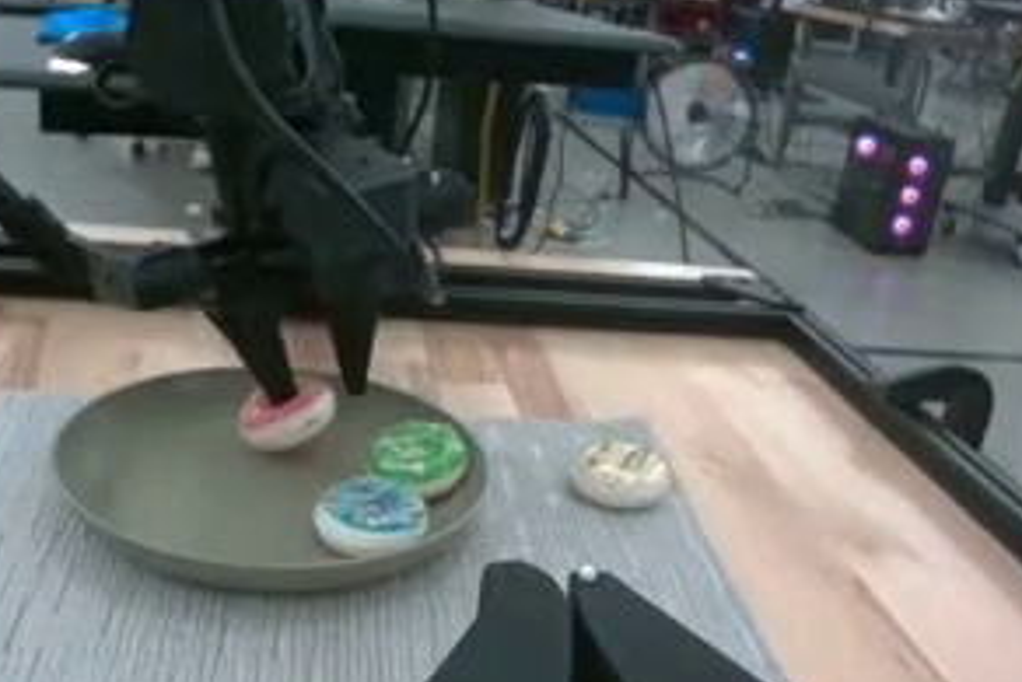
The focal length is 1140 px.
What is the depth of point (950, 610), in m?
0.51
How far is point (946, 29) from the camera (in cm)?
427.3
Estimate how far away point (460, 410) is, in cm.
65.3
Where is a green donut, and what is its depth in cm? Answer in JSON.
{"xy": [418, 456], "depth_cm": 53.8}
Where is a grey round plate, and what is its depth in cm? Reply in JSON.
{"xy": [197, 501], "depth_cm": 51.4}
